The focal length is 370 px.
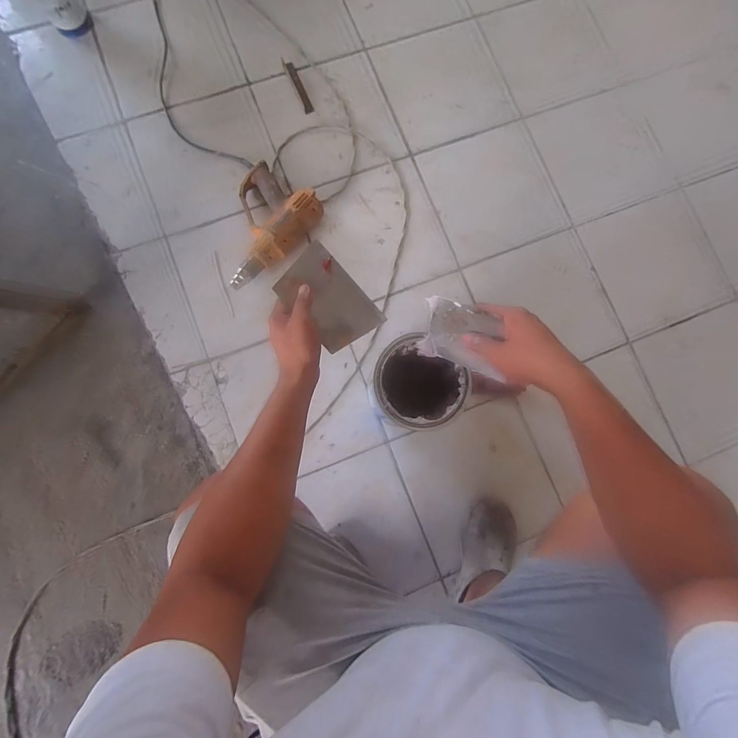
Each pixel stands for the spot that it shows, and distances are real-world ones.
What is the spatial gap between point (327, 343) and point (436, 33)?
1011 millimetres

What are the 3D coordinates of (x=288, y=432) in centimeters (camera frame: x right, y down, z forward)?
(-9.2, 7.2, 42.0)

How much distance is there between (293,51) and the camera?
36.36 inches

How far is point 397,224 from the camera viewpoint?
0.869 metres

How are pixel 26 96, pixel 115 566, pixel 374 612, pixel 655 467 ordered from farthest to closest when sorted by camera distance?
pixel 26 96
pixel 115 566
pixel 374 612
pixel 655 467

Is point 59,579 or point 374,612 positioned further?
point 59,579

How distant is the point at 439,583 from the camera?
2.566 feet

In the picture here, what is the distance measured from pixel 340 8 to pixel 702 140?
1000mm

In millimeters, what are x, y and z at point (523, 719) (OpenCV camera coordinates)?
(98, 221, 234)

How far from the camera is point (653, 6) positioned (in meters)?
1.035

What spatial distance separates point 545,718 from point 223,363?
0.762m

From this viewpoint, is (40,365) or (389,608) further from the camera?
(40,365)

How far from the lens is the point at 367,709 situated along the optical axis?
266 millimetres

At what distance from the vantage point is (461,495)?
2.770 ft

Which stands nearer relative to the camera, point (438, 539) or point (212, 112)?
point (438, 539)

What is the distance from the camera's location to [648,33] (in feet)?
3.350

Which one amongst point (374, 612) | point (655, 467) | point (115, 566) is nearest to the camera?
point (655, 467)

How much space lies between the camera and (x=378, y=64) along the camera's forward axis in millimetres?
954

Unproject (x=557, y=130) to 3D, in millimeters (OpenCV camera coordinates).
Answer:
(480, -609, 943)

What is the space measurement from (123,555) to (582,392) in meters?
0.885

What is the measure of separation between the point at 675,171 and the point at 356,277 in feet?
2.822

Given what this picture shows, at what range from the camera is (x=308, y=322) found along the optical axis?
1.441 ft

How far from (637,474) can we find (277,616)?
0.393 meters
